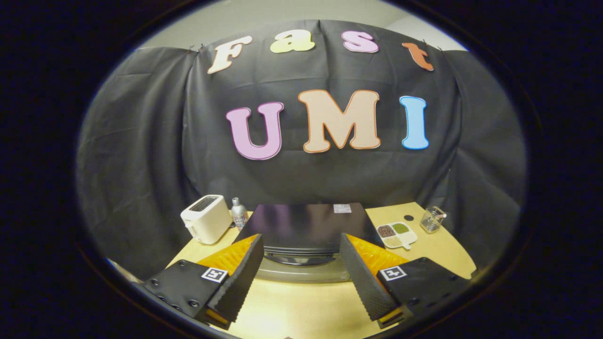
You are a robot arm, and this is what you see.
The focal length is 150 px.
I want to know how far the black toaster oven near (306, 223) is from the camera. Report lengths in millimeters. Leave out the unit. 365
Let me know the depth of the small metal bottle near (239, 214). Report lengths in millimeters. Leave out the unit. 524
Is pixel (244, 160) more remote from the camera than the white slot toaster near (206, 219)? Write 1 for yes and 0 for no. 1
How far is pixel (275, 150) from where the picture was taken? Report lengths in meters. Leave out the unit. 0.694
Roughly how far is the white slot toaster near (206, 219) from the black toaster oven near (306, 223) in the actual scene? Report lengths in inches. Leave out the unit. 14.8
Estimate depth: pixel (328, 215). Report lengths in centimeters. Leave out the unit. 39.8
